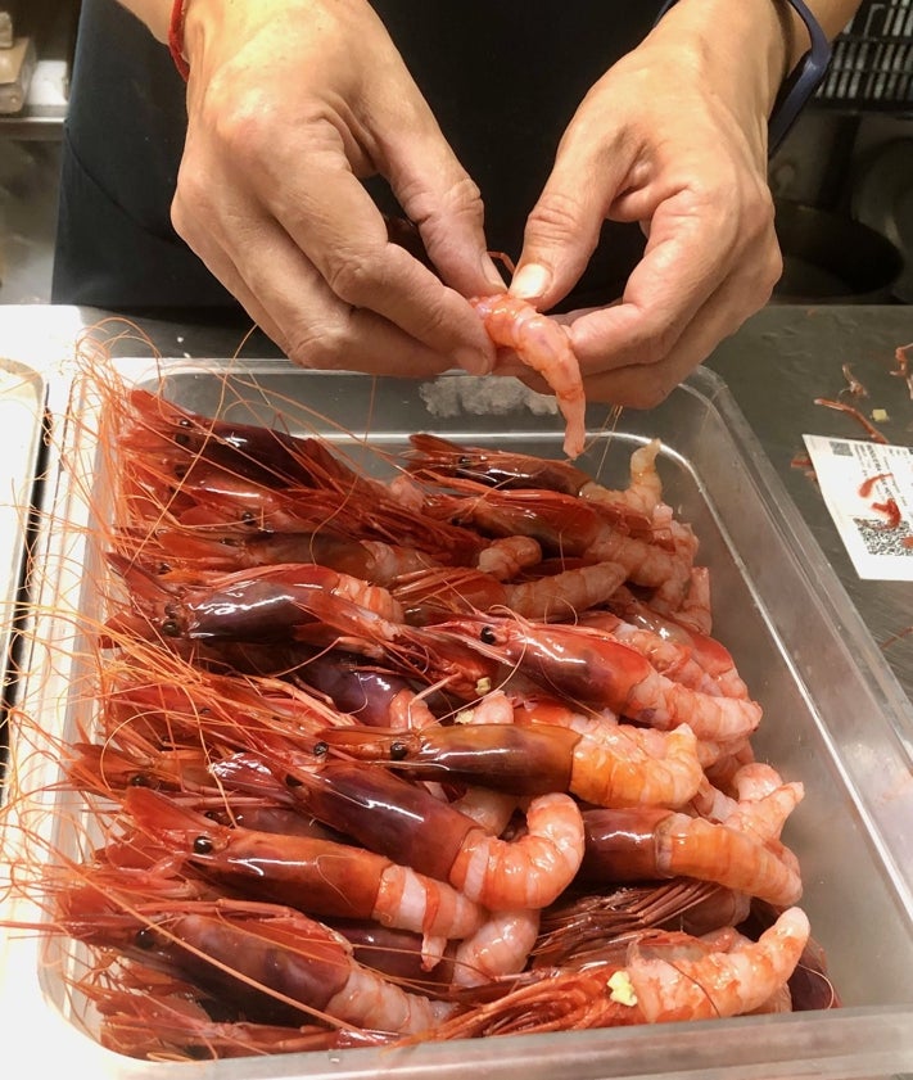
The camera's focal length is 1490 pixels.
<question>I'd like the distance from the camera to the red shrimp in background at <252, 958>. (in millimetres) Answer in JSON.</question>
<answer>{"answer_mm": 464}</answer>
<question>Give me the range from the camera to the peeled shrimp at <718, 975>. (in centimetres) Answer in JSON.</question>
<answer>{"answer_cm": 48.0}</answer>
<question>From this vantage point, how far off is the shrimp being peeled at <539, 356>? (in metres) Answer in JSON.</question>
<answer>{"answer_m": 0.496}</answer>
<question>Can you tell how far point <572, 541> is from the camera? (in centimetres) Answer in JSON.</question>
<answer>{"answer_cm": 62.8}</answer>
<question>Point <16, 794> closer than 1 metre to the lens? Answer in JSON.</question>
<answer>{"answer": true}</answer>
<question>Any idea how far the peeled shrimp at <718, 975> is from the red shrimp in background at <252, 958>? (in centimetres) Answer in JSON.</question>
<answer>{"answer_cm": 14.9}</answer>
